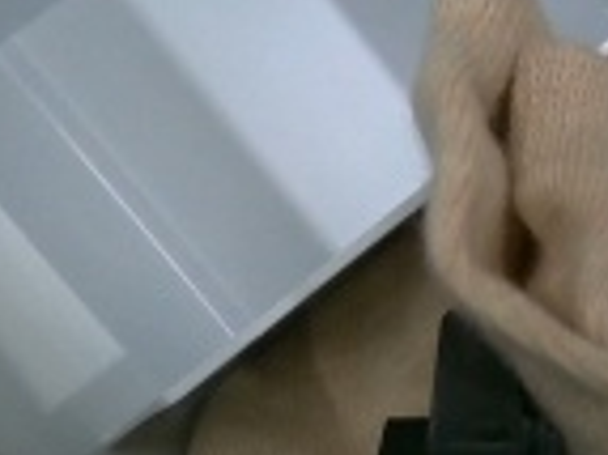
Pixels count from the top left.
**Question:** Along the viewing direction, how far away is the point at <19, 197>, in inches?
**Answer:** 5.5 in.

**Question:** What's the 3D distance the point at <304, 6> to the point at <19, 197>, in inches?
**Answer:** 2.1 in.

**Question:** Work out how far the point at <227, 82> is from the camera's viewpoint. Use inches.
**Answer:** 6.1 in.

